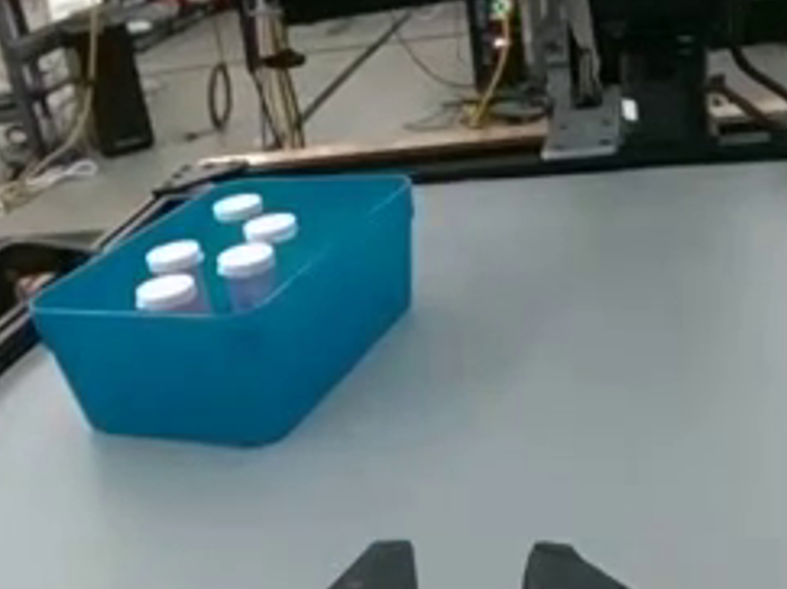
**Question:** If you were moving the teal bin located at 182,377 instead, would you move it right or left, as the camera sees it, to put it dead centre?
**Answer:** right

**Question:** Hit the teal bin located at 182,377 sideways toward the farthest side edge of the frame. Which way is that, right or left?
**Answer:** right

